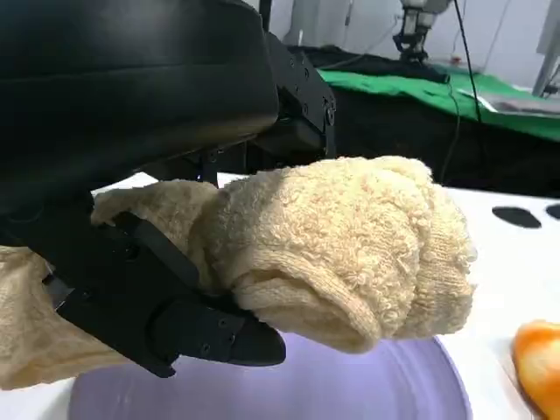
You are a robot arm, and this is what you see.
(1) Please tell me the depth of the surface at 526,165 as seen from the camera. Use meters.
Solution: Maybe 0.69 meters.
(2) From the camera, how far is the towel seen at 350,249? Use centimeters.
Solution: It's about 9 centimeters away.
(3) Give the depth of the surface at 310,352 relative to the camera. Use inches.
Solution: 9 inches from the camera.
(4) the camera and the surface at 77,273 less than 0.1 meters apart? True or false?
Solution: True.
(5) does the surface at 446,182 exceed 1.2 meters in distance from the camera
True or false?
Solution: False.
